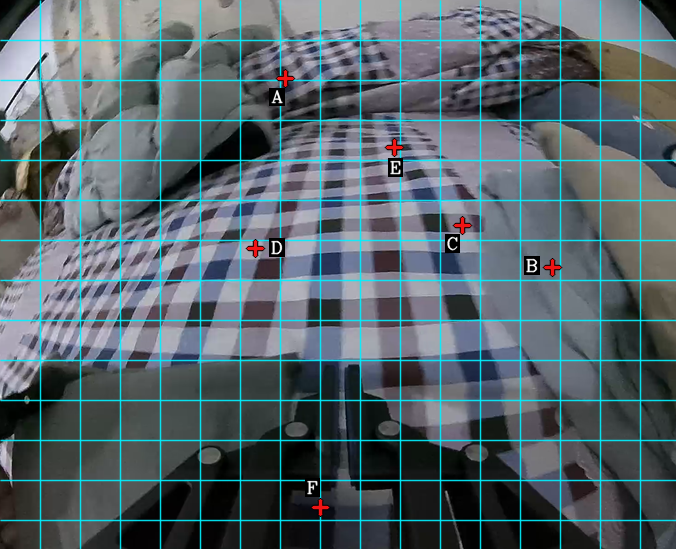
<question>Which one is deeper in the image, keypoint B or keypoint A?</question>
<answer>Keypoint A.</answer>
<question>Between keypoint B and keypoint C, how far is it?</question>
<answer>10.4 centimetres.</answer>
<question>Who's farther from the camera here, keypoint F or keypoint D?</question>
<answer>Keypoint D.</answer>
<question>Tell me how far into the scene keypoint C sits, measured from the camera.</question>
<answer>24.6 centimetres.</answer>
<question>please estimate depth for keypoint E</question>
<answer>39.5 centimetres.</answer>
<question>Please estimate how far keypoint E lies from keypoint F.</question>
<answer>43.6 centimetres.</answer>
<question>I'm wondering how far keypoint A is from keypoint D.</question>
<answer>48.6 centimetres.</answer>
